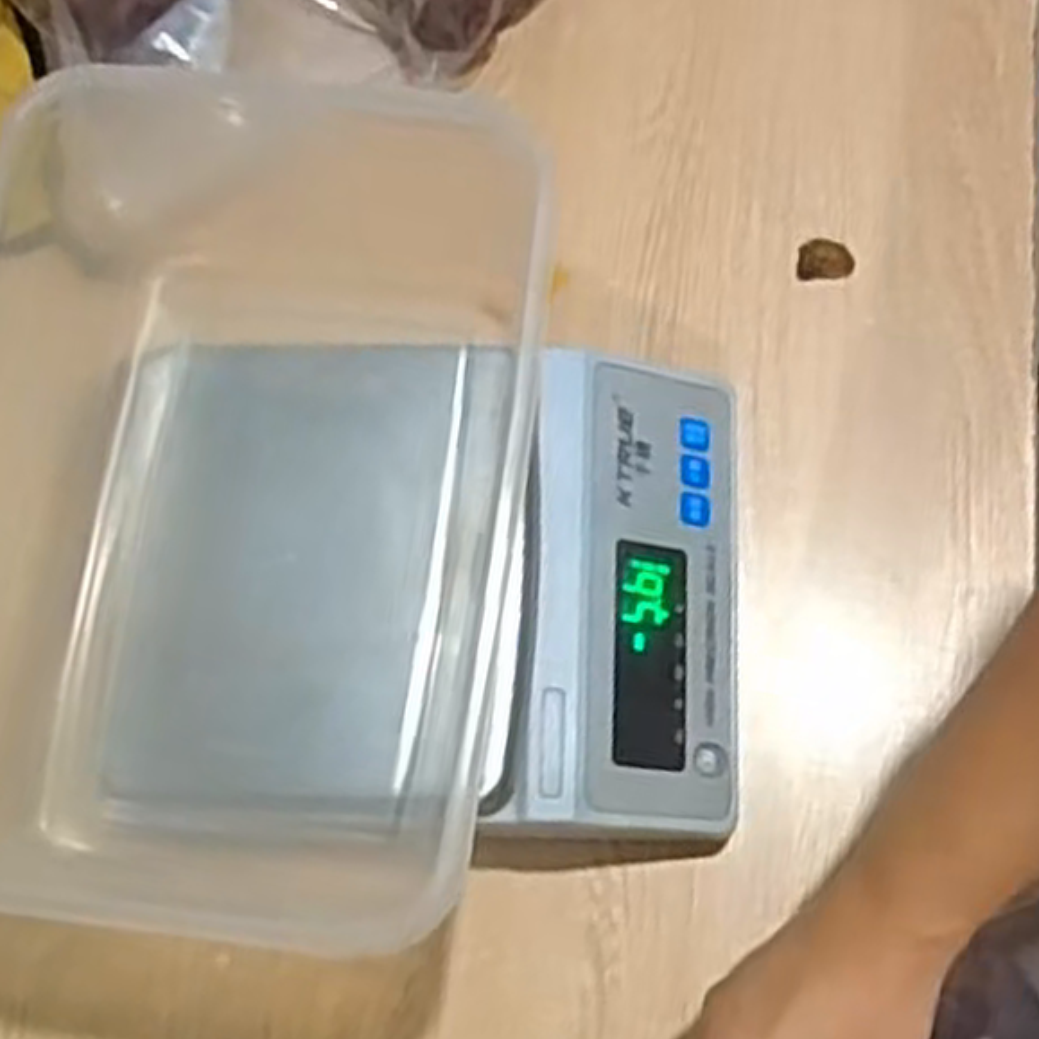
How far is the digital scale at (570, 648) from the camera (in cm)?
54.2
